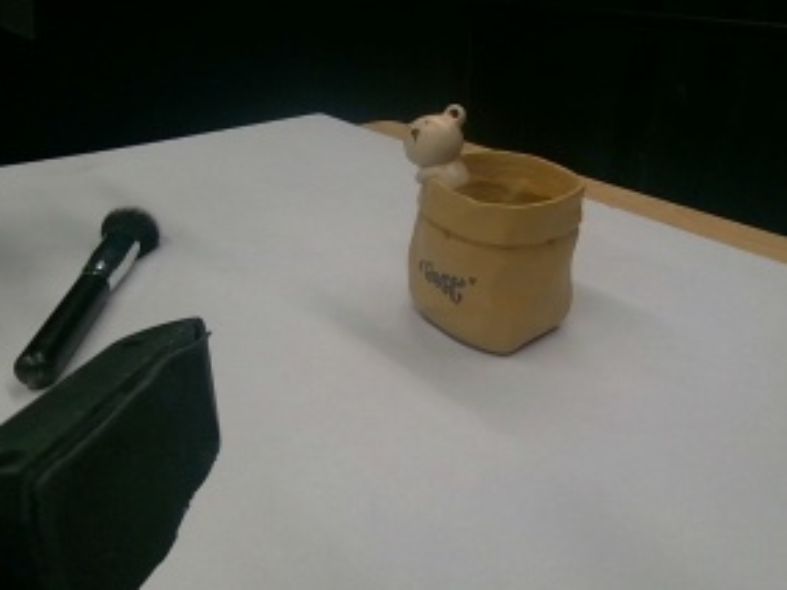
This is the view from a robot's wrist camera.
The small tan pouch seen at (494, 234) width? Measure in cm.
7.6 centimeters

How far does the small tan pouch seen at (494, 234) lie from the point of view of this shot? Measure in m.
0.255 meters

